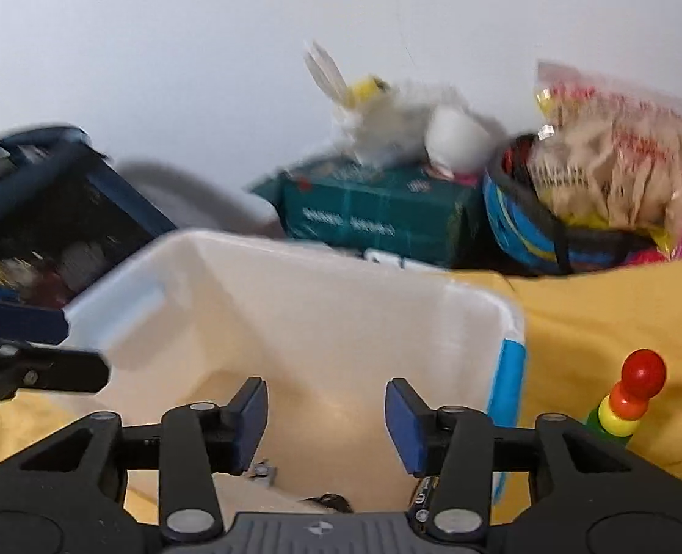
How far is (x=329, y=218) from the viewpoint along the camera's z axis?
0.596 m

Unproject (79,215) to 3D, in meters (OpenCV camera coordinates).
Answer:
(-0.613, -0.146, 0.938)

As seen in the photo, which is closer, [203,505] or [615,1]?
[203,505]

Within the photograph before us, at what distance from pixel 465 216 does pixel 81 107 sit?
1.069 m

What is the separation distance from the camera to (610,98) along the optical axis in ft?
1.511

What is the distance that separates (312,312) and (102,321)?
0.486ft

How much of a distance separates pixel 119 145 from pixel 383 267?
1.000 metres

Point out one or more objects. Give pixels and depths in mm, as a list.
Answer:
- dark blue crate (22,214): 504 mm
- bin (333,311): 316 mm

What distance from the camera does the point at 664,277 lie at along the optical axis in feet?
1.086

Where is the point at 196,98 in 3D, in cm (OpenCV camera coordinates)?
(-29.3, -36.5, 84.5)

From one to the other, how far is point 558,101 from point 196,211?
2.640 ft

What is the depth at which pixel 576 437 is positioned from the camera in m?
0.079

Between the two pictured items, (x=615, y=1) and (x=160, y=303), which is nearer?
(x=160, y=303)

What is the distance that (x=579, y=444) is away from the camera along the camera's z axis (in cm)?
7.7

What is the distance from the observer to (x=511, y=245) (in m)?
0.507

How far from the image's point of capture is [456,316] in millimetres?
274

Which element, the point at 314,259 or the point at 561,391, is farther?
the point at 561,391

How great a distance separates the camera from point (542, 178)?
45.4 cm
